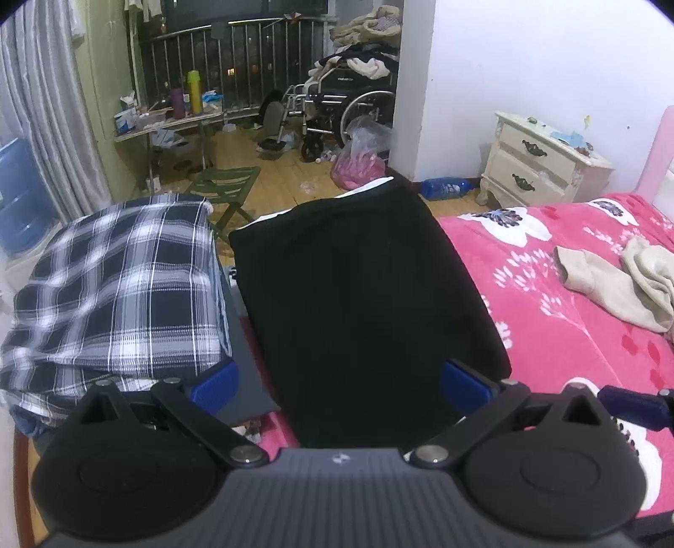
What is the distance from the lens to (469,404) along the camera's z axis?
4.30 inches

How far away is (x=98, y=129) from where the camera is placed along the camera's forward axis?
37.14 inches

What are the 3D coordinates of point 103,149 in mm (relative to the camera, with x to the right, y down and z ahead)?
(-1072, -636, 1008)

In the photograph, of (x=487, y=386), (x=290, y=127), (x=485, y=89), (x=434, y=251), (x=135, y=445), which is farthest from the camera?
(x=290, y=127)

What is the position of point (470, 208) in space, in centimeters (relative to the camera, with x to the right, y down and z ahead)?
(68.9, -43.9, 154.8)

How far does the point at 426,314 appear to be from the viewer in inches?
11.69

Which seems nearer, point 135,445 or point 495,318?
point 135,445

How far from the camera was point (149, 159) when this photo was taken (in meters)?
1.596

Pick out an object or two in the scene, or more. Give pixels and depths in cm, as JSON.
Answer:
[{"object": "pink floral bed", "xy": [569, 337], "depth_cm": 38.2}, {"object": "folded black garment", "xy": [358, 295], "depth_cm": 30.1}]

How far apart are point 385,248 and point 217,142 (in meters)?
2.458

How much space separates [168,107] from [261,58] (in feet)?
4.815

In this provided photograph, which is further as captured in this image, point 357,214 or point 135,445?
point 357,214

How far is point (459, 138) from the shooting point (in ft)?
4.760

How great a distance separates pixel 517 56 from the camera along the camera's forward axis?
110.1 centimetres

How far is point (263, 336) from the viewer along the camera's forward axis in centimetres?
27.9

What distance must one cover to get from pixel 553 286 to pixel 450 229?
21.4 centimetres

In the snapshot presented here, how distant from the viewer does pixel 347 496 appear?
1.87 inches

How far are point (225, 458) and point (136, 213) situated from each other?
0.948ft
